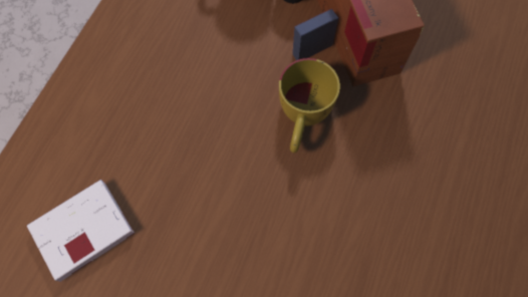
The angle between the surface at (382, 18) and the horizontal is 0 degrees.
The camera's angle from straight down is 19 degrees.
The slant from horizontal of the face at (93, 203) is 0 degrees.
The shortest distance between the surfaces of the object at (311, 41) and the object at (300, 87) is 1 inch.
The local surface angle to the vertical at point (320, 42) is 0 degrees.
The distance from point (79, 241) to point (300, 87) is 12 inches.
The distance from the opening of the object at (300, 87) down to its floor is 2 inches.
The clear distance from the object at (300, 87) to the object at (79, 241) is 8 inches.
